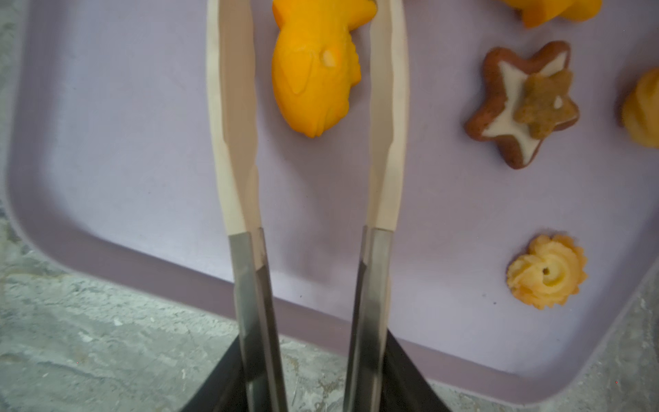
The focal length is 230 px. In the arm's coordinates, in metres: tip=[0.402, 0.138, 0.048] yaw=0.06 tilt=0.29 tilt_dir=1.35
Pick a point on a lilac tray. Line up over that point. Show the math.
Lilac tray: pixel (113, 202)
Spot straight below the gripper: (321, 293)
Offset right in the picture ≈ -0.097 m
Offset up in the picture ≈ 0.048 m
Picture right, in the arm's axes = (cos(yaw), sin(yaw)) = (cos(0.06), sin(0.06)) = (0.998, 0.060)
Picture up, in the arm's axes = (-sin(yaw), cos(yaw)) = (-0.060, 0.998)
Move = offset right · picture right + offset up · picture up = -0.097 · (0.998, 0.060) + 0.048 · (-0.060, 0.998) = (-0.100, 0.042) m
New position = tip + move = (0.402, 0.138) + (-0.100, 0.042) = (0.302, 0.180) m
Distance to move = √((-0.100)² + 0.042²) = 0.108 m
Lined up before moving (within 0.02 m)? 0.108 ≥ 0.02, so no
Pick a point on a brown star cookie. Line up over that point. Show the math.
Brown star cookie: pixel (516, 78)
Spot straight below the gripper: (321, 293)
Offset right in the picture ≈ 0.081 m
Offset up in the picture ≈ 0.098 m
Picture right, in the arm's axes = (cos(yaw), sin(yaw)) = (cos(0.06), sin(0.06)) = (0.998, 0.060)
Picture up, in the arm's axes = (-sin(yaw), cos(yaw)) = (-0.060, 0.998)
Move = offset right · picture right + offset up · picture up = 0.081 · (0.998, 0.060) + 0.098 · (-0.060, 0.998) = (0.075, 0.103) m
New position = tip + move = (0.402, 0.138) + (0.075, 0.103) = (0.477, 0.241) m
Distance to move = √(0.075² + 0.103²) = 0.127 m
Lined up before moving (within 0.02 m)? 0.127 ≥ 0.02, so no
